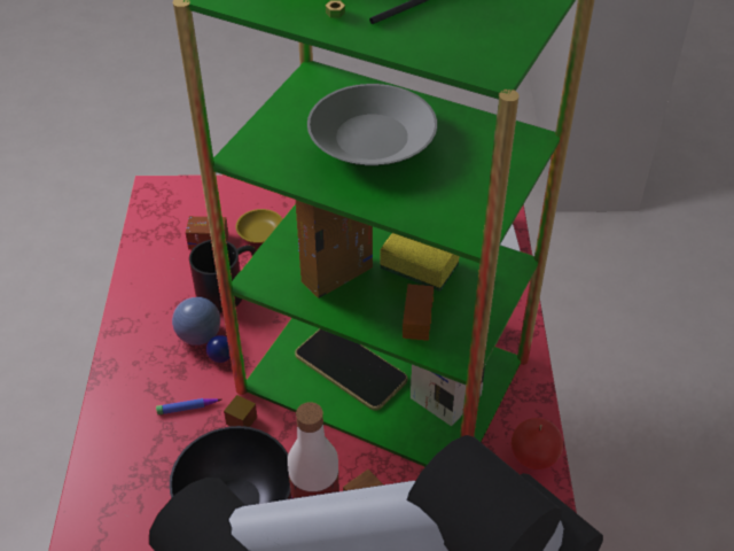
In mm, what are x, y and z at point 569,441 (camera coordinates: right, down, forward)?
(430, 352, 2111)

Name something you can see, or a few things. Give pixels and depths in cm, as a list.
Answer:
- ball (218, 349): 143.1 cm
- sponge (418, 262): 125.1 cm
- block (418, 312): 120.4 cm
- bottle (312, 456): 114.6 cm

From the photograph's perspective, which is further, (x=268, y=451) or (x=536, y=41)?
(x=268, y=451)

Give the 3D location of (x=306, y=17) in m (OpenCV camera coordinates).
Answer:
(-0.058, -0.246, 0.950)

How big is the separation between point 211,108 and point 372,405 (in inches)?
67.99

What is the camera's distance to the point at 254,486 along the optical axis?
4.303 feet

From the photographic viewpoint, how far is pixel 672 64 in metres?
2.267

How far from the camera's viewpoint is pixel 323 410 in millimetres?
1391

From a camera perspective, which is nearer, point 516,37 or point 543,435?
point 516,37

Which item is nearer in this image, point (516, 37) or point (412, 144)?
point (516, 37)

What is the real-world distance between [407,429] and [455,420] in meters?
0.068

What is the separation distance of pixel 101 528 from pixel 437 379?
1.559 ft

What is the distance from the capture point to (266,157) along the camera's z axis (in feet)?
3.698

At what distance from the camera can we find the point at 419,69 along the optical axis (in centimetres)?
89.1

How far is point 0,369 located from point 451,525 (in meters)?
1.677

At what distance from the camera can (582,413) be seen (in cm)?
215.9

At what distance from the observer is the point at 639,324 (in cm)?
233.5

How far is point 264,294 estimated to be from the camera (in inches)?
49.70
